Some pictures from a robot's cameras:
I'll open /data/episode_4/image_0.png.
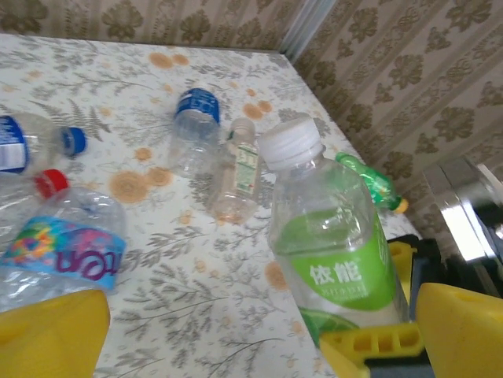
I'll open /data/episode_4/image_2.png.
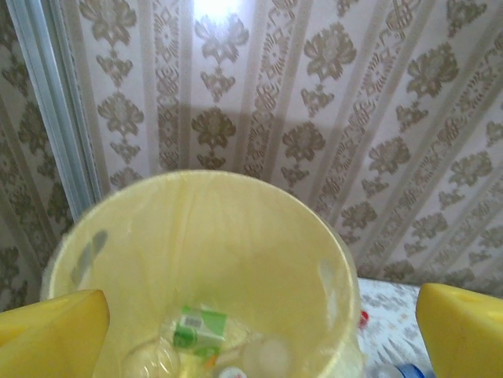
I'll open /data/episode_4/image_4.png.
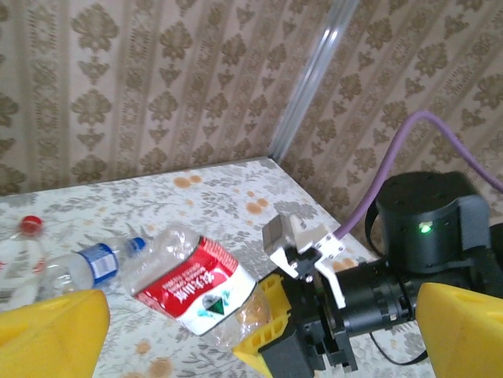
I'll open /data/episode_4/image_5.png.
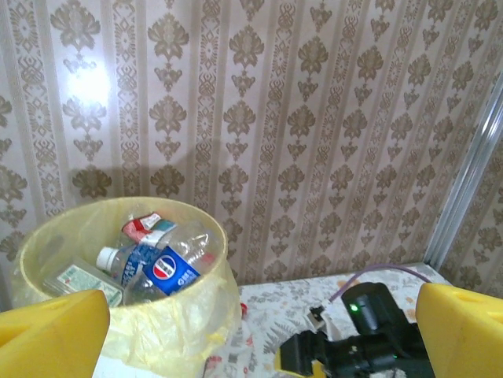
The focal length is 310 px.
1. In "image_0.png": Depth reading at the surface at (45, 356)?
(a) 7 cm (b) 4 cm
a
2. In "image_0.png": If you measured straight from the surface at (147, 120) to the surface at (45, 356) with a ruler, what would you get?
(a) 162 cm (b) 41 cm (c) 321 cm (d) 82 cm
b
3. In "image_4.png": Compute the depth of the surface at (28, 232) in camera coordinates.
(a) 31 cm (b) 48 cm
b
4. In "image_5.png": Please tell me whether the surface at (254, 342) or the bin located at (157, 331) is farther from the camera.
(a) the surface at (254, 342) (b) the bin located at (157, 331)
a
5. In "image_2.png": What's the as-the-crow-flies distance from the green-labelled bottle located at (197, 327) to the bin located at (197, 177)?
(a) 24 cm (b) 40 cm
a
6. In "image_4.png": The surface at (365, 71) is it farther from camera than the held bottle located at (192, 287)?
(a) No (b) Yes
b
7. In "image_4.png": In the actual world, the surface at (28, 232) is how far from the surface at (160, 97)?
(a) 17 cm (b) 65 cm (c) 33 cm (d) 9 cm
c
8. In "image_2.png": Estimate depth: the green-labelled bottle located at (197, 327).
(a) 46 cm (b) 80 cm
a
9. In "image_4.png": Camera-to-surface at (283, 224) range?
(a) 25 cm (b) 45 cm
a
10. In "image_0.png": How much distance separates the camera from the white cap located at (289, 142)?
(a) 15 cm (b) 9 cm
a
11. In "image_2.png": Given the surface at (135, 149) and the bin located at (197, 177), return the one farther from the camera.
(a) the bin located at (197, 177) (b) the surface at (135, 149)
b
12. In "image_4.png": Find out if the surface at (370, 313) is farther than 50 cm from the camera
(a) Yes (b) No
b
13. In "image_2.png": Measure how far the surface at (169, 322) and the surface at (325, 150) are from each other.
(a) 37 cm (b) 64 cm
a
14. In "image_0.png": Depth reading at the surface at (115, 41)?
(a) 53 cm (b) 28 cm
a
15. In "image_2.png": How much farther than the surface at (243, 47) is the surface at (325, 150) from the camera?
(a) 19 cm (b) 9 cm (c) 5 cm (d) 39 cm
b
